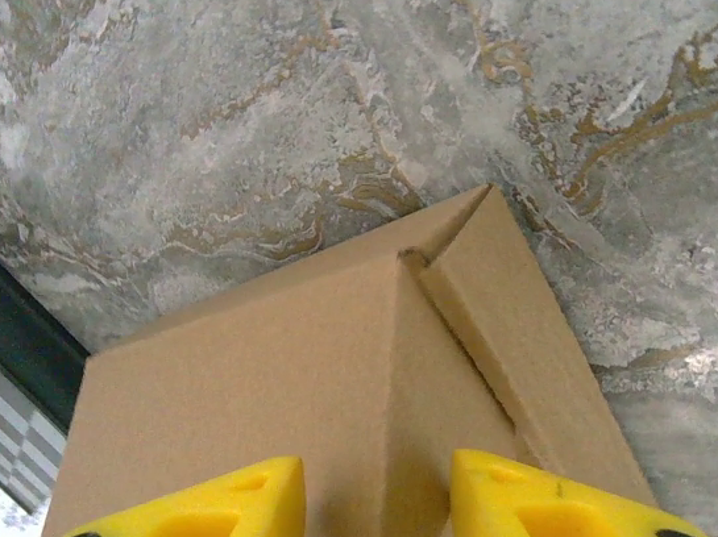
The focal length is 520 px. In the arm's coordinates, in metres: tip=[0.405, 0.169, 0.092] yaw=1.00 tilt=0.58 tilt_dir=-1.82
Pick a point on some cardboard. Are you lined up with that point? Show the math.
Cardboard: at (384, 354)
Where the gripper would land: (377, 478)
Gap right in the picture: about -0.008 m
Gap up in the picture: about 0.016 m
Picture right, in the arm's axes = (cos(yaw), sin(yaw)) = (cos(1.00), sin(1.00)) = (0.540, 0.841)
Picture up, in the arm's axes = (-sin(yaw), cos(yaw)) = (-0.841, 0.540)
Move = gap right * picture right + gap up * picture up = -0.008 * (0.540, 0.841) + 0.016 * (-0.841, 0.540) = (-0.018, 0.002) m
Goal = tip + move = (0.405, 0.169) + (-0.018, 0.002) = (0.387, 0.171) m
Length of the move = sqrt((-0.018)^2 + 0.002^2) = 0.018 m
Lined up (within 0.02 m)? 0.018 < 0.02, so yes
